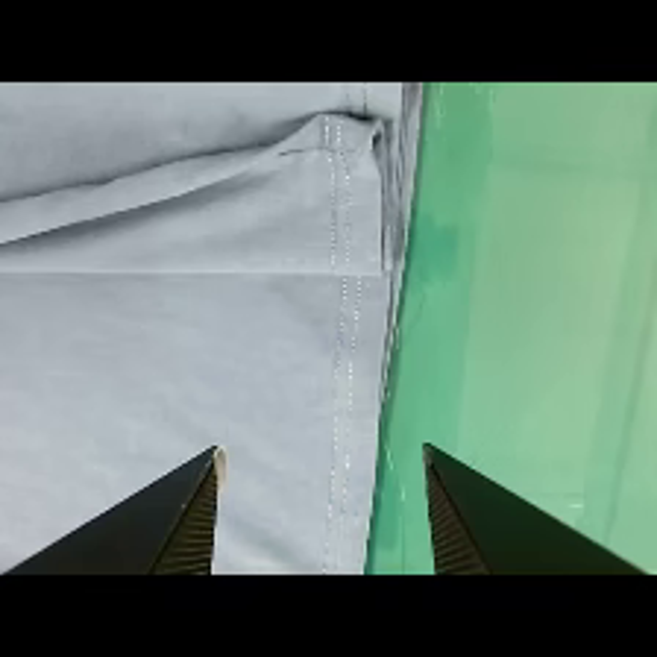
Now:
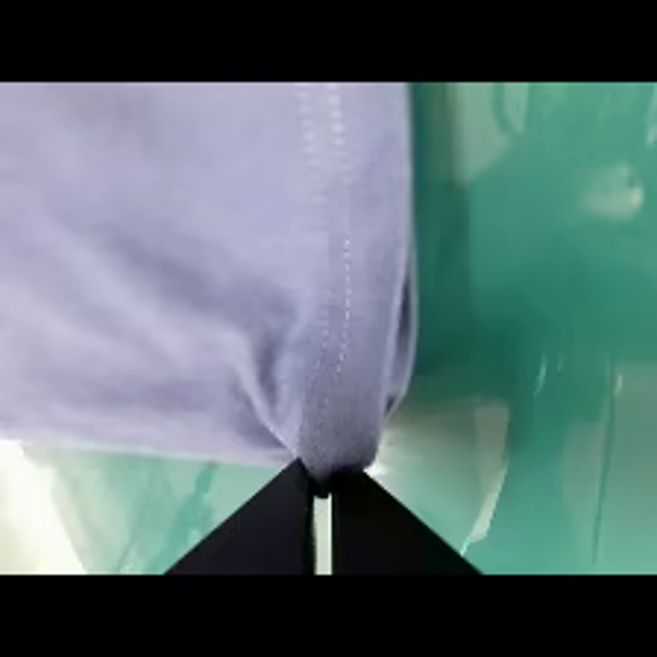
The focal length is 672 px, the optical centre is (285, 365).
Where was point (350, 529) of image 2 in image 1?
on the gripper
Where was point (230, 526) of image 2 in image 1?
on the gripper
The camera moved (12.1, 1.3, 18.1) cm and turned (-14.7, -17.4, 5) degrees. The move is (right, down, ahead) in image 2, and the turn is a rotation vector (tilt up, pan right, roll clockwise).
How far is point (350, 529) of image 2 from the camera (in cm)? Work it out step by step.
Match in image 1: it moves with the camera, so can't triangulate
Depth ≈ 12.1 cm
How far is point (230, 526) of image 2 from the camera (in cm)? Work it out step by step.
Match in image 1: it moves with the camera, so can't triangulate
Depth ≈ 12.1 cm
